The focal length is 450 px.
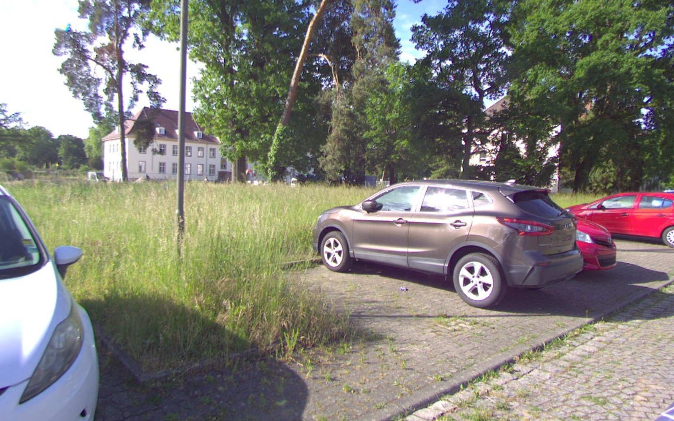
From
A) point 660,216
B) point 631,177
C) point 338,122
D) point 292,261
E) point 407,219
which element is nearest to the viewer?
point 407,219

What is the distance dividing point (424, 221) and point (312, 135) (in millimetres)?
26159

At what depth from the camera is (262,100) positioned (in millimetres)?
31702

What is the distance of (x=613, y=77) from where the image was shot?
37265 mm

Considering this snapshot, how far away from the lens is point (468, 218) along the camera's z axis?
6.10m

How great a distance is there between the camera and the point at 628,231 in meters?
14.0

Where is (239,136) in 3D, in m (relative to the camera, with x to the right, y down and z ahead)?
(-7.18, -5.26, 32.89)

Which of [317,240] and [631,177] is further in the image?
[631,177]

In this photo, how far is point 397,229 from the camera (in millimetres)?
6833

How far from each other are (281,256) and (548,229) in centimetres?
426

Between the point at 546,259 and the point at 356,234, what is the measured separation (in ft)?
9.36

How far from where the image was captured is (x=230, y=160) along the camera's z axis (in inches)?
1296

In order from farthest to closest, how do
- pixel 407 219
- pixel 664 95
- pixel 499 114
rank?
pixel 664 95
pixel 499 114
pixel 407 219

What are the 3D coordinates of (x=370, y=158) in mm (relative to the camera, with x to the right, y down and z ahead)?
(4544, -6789, 61982)

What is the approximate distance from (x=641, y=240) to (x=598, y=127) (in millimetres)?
29901

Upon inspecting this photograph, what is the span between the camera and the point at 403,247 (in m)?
6.82

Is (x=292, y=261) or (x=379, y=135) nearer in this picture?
(x=292, y=261)

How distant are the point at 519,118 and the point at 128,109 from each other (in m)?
36.3

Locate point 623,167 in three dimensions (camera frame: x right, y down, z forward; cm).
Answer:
(3476, -515, 5709)

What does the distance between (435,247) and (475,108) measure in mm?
29719

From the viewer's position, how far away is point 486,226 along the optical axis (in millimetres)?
5838

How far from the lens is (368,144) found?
2293 inches
